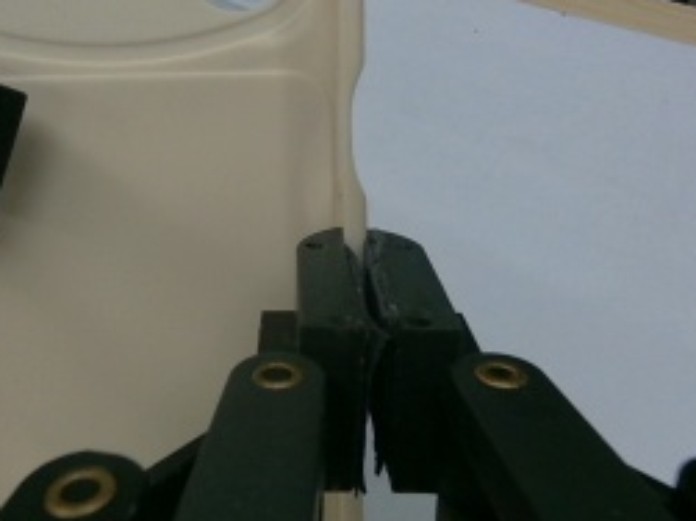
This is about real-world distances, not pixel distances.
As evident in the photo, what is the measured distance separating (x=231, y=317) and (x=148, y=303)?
0.063 feet

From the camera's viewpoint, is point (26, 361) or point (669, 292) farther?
point (669, 292)

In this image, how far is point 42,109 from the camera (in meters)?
0.11

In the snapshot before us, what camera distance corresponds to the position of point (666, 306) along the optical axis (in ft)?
0.76

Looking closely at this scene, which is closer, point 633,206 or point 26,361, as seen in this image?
point 26,361

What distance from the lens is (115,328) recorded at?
0.14 meters

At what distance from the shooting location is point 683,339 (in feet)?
0.73

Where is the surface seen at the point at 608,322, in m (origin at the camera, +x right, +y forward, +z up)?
(0.094, 0.227, -0.023)

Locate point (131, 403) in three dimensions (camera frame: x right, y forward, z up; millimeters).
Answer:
(-51, 141, -34)

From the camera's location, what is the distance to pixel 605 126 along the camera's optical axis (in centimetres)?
30.3

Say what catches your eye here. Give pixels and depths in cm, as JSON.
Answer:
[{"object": "phone case", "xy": [120, 297], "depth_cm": 13.3}]

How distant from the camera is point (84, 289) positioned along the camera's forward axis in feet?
0.43

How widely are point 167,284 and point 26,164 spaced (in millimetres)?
39

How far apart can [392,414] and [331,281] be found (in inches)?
0.87

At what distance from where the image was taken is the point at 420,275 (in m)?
0.09

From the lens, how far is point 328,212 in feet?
0.44

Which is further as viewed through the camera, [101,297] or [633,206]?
[633,206]

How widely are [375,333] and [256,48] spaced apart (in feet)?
0.25
